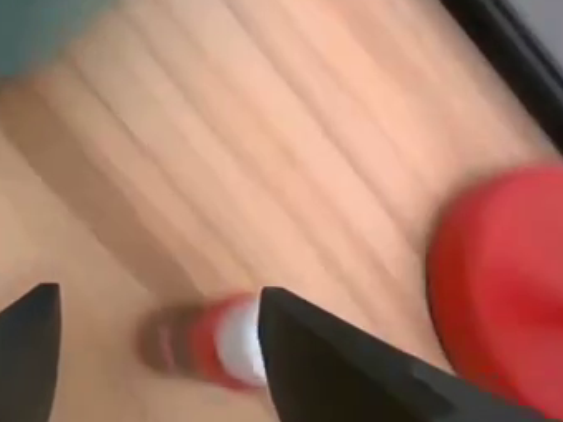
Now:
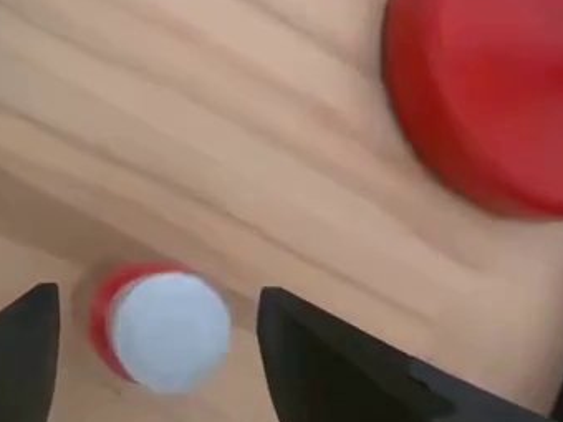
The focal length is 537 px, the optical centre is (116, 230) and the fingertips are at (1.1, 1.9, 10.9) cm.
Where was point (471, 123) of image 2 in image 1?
[490, 324]
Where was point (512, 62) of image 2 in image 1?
[531, 287]
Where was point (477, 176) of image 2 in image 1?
[483, 369]
